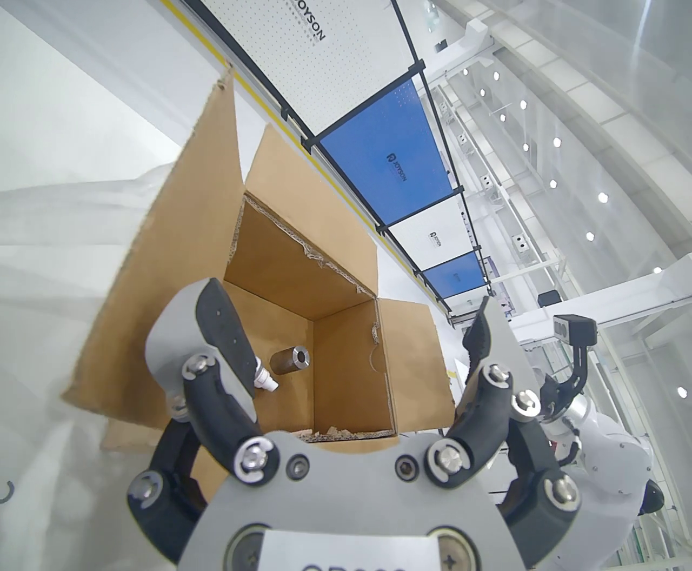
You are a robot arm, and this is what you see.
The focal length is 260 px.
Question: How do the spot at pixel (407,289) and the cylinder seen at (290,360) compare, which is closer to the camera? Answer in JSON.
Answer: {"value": "cylinder seen at (290,360)"}

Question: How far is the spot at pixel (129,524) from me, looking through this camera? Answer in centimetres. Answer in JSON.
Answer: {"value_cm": 21.4}

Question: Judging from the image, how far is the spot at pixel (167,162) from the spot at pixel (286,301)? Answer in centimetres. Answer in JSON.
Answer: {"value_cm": 28.4}

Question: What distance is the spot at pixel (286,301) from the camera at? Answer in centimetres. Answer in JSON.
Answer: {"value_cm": 45.7}

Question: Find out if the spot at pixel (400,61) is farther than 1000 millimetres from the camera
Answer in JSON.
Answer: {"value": true}

